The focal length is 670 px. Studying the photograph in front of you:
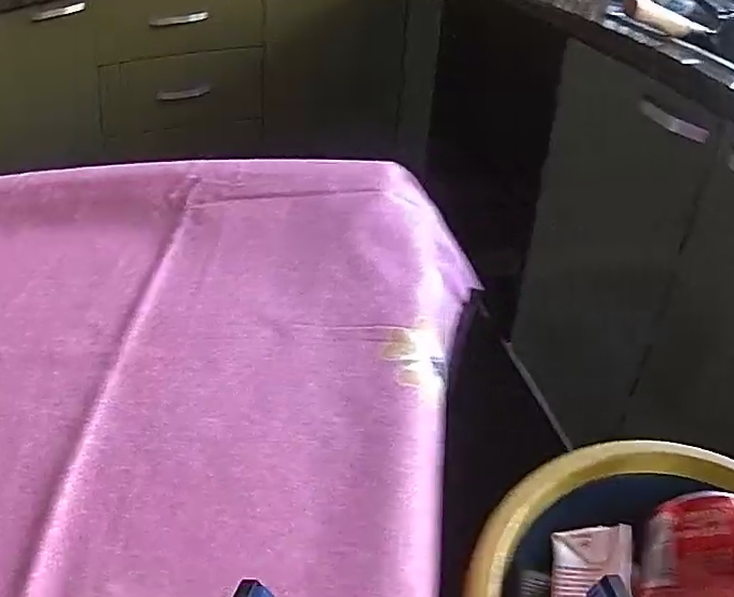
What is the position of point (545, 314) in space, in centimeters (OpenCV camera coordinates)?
(33.4, 2.5, 122.1)

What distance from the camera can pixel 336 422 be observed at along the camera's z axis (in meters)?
0.307

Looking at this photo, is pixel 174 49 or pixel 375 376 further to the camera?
pixel 174 49

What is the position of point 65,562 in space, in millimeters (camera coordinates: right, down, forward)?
(-126, 102, 236)

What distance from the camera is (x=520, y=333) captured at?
1351mm

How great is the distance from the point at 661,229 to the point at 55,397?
78.0 cm

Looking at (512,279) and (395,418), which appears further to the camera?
(512,279)

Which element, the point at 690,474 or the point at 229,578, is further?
the point at 690,474

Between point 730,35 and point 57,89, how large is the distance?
1.642 meters

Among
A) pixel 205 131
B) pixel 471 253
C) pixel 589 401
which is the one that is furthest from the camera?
pixel 205 131

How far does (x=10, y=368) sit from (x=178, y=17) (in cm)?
160.5

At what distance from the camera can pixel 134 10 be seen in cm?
163.6

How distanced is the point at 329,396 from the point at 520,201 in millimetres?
1032

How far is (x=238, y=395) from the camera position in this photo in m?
0.323

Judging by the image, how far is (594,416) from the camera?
107.7 cm

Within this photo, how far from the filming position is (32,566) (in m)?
0.232

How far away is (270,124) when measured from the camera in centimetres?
190.7

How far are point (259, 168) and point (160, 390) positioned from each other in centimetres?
22.3

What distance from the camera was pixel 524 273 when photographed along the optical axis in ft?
4.268

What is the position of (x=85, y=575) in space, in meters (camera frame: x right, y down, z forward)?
(-0.116, 0.105, 0.233)

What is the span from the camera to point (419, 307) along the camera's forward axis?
38.1 cm

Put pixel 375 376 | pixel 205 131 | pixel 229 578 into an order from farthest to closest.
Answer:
1. pixel 205 131
2. pixel 375 376
3. pixel 229 578

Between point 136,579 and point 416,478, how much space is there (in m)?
0.126
